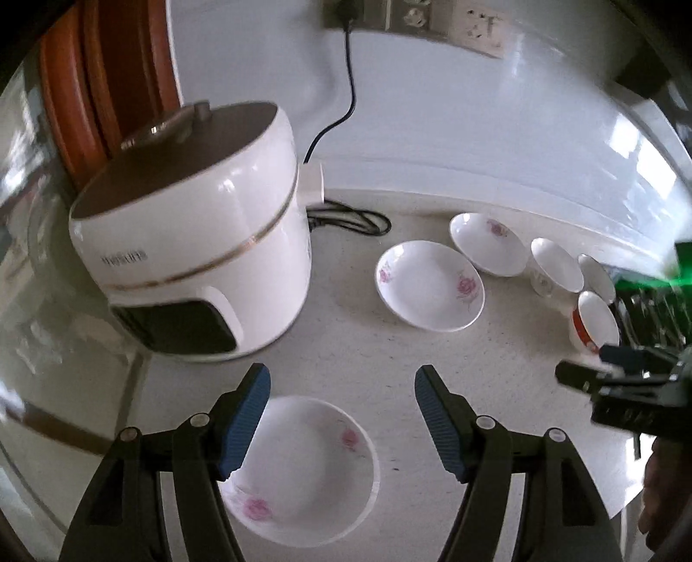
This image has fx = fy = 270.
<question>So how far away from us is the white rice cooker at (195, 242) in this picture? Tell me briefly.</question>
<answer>I'd say 15.8 centimetres.</answer>
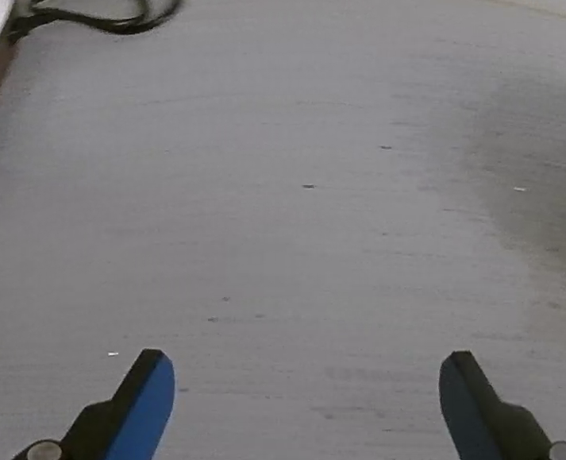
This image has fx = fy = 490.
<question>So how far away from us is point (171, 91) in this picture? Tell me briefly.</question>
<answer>I'd say 28.6 centimetres.</answer>
